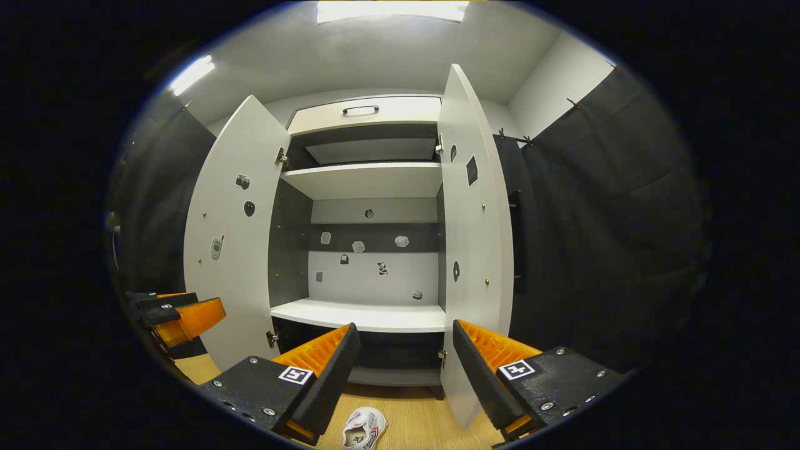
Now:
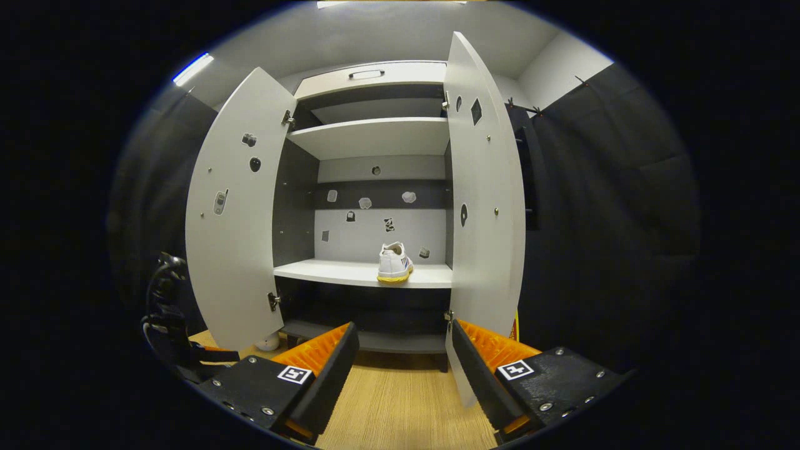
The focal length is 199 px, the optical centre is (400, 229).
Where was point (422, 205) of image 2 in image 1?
[415, 249]
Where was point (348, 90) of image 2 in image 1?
[342, 128]
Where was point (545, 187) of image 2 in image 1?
[535, 220]
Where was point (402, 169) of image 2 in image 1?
[394, 211]
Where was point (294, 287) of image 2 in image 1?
[290, 329]
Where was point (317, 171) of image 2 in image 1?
[311, 211]
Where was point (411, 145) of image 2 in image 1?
[404, 188]
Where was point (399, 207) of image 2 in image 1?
[392, 251]
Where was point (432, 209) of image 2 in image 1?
[425, 253]
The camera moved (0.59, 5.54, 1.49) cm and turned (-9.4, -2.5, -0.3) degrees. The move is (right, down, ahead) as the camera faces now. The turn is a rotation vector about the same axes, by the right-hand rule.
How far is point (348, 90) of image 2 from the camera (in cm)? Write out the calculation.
Match in image 1: (342, 128)
Lens distortion: too large to triangulate
Estimated depth: about 46.4 cm
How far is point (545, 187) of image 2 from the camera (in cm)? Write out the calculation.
Match in image 1: (535, 220)
Lens distortion: too large to triangulate
Estimated depth: about 80.0 cm
